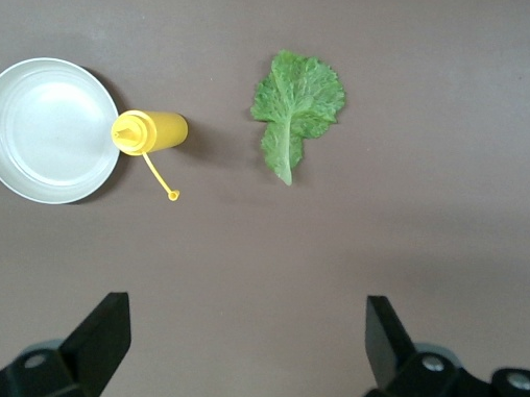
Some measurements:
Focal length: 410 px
How far ahead, along the approach direction, is the ruffled green lettuce leaf near (296, 104) from the gripper fingers (mm)?
Answer: 381 mm
Do you need to move left to be aligned with the ruffled green lettuce leaf near (296, 104)?
Answer: no
